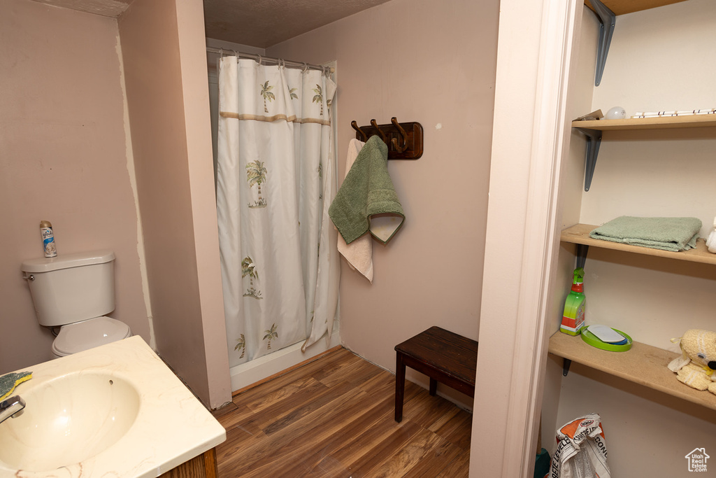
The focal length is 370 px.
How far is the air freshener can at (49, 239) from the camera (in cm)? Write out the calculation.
Edge pixels: (44, 220), (51, 257)
True span ≈ 20.5 cm
Span in pixels = √((51 − 44)² + (257 − 220)²) = 38 px
Depth = focal length × true span / span in pixels = 370 × 20.5 / 38 = 199.6 cm
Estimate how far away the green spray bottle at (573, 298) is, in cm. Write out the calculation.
Edge pixels: (582, 268), (569, 335)
True span ≈ 24.8 cm
Span in pixels = √((582 − 569)² + (335 − 268)²) = 68 px
Depth = focal length × true span / span in pixels = 370 × 24.8 / 68 = 134.9 cm
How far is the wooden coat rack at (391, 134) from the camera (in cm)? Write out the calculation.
Edge pixels: (355, 138), (423, 138)
True span ≈ 36.1 cm
Span in pixels = 423 − 355 = 68 px
Depth = focal length × true span / span in pixels = 370 × 36.1 / 68 = 196.4 cm
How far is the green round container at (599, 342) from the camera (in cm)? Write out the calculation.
Edge pixels: (580, 336), (632, 342)
True span ≈ 17.8 cm
Span in pixels = √((632 − 580)² + (342 − 336)²) = 52 px
Depth = focal length × true span / span in pixels = 370 × 17.8 / 52 = 126.7 cm
